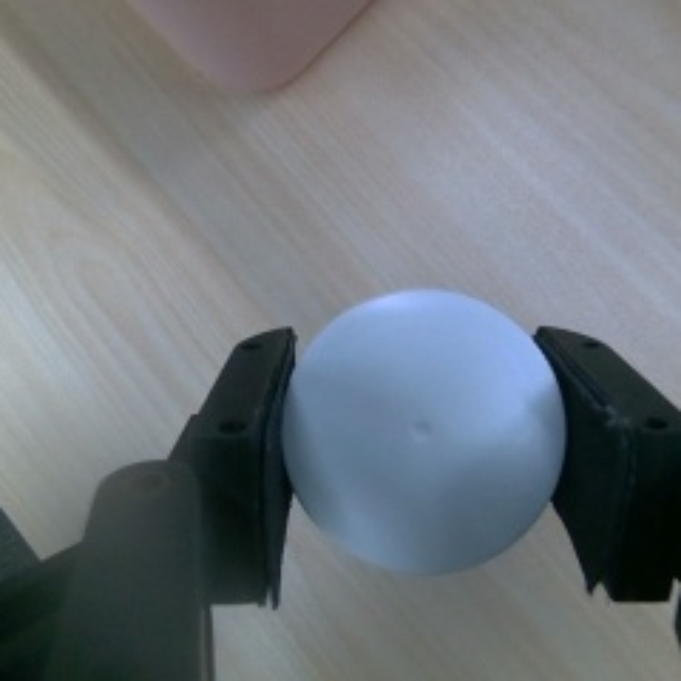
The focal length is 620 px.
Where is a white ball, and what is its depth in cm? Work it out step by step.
Pixel: (424, 410)
Edges: (424, 290), (424, 571)
Span in pixels = 571 - 290 = 281 px
True span ≈ 3.9 cm
Distance from the camera = focal length * true span / span in pixels = 620 * 3.9 / 281 = 8.6 cm
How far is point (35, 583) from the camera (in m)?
0.06
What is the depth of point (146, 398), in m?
0.19
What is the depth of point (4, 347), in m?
0.20
